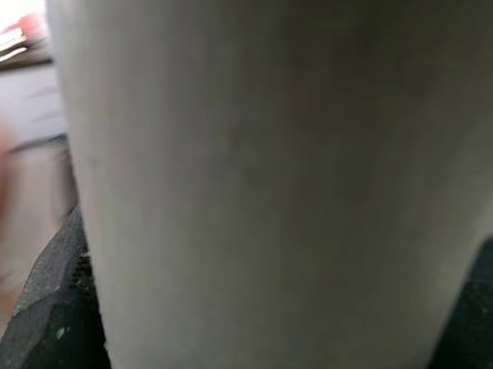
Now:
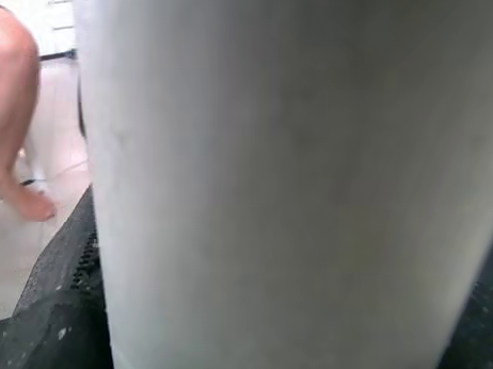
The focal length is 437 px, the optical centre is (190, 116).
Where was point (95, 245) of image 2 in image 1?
on the gripper
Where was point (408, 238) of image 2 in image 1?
out of view
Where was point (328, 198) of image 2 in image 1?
out of view
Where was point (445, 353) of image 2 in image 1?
on the gripper
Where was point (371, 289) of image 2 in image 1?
out of view
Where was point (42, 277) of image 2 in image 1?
on the gripper
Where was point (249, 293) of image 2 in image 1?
out of view
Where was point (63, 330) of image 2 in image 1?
on the gripper
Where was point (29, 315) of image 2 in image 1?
on the gripper
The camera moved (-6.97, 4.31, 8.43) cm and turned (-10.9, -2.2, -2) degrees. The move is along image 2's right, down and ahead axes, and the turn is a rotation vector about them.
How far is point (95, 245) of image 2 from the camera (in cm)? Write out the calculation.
Match in image 1: it moves with the camera, so can't triangulate
Depth ≈ 6.8 cm
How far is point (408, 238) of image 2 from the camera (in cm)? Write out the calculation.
Match in image 1: out of view, so can't triangulate
Depth ≈ 5.4 cm
